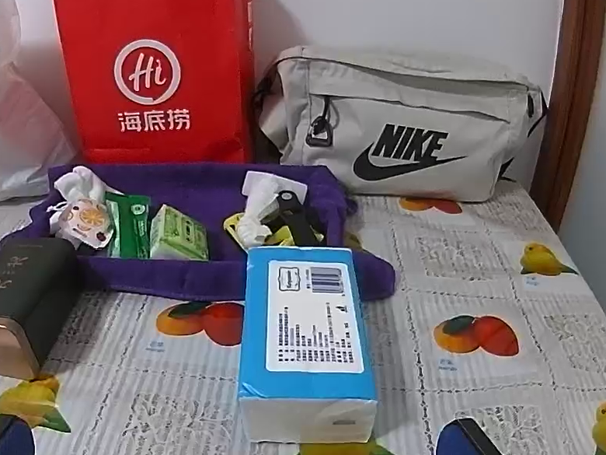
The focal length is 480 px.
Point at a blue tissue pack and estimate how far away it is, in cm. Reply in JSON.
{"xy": [305, 369], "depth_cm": 30.2}
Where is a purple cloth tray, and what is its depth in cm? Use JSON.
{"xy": [207, 194], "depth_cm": 59.1}
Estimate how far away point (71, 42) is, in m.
0.53
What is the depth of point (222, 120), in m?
0.57
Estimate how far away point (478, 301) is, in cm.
42.8
